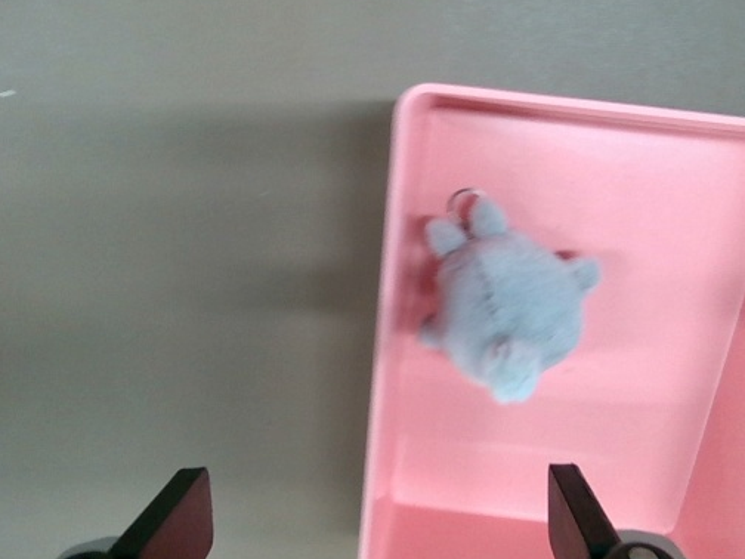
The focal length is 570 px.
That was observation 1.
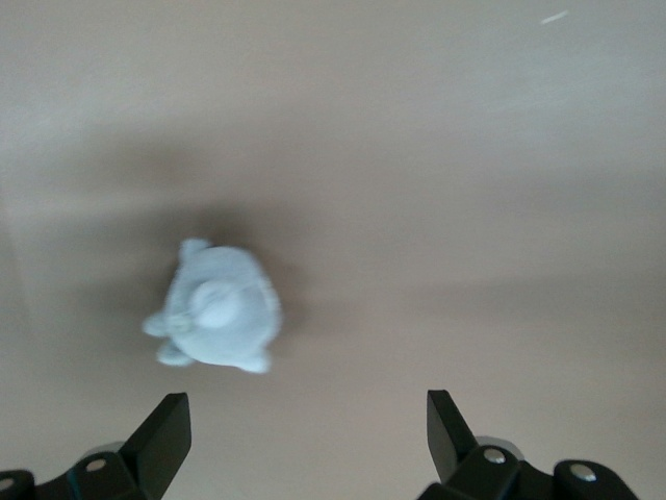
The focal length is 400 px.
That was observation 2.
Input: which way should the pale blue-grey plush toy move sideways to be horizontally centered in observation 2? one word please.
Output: right
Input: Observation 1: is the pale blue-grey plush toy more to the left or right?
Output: right
